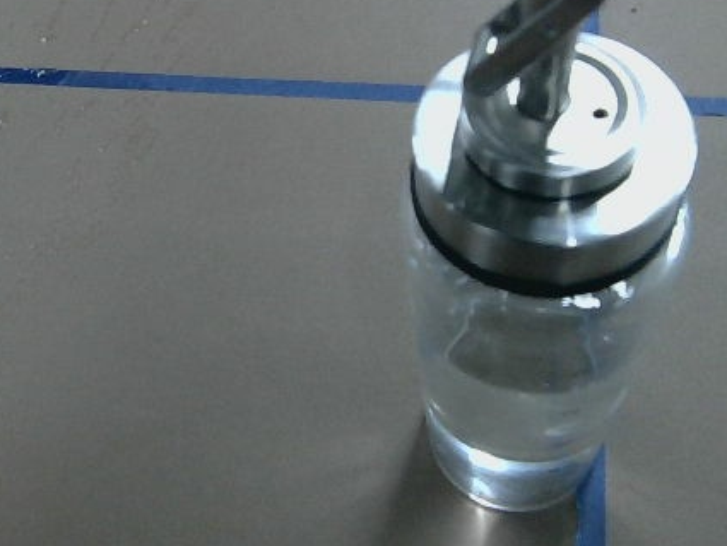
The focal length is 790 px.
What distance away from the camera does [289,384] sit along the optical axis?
30.1 centimetres

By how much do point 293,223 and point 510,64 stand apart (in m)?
0.217

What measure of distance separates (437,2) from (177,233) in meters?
0.173

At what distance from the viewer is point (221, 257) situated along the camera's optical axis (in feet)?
1.080

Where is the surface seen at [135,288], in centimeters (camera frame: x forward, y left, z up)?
(32.6, 9.3, -0.6)

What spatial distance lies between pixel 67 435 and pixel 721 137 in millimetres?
290

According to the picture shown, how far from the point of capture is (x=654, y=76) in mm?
143

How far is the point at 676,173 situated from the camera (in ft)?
0.447

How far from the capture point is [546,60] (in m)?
0.122

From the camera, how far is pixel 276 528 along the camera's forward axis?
10.92 inches

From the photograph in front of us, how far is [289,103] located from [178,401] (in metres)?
0.146

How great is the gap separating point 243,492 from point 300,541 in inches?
1.05

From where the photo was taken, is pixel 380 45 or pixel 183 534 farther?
pixel 380 45

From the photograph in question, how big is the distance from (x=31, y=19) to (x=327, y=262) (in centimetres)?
22.1

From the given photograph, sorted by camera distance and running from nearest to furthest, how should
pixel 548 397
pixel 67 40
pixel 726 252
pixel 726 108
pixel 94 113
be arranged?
pixel 548 397, pixel 726 252, pixel 726 108, pixel 94 113, pixel 67 40

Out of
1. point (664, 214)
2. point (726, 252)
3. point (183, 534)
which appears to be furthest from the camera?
point (726, 252)

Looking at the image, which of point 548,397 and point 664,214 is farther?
point 548,397

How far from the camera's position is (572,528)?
0.268m

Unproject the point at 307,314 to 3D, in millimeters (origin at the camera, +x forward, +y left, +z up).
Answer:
(314, 22, -16)

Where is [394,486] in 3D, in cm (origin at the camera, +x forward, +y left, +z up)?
(28.0, -1.1, -7.4)

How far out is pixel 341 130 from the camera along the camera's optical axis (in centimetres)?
35.5

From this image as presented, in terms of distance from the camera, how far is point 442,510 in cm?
27.5
